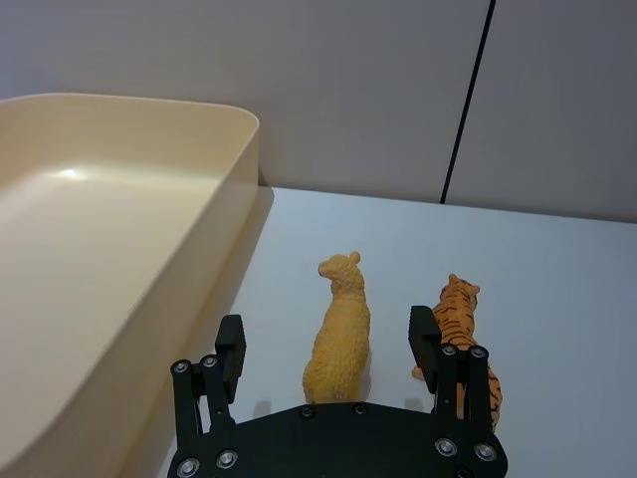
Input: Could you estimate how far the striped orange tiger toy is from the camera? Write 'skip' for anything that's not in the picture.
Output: 0.215 meters
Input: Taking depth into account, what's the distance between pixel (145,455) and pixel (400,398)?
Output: 0.143 meters
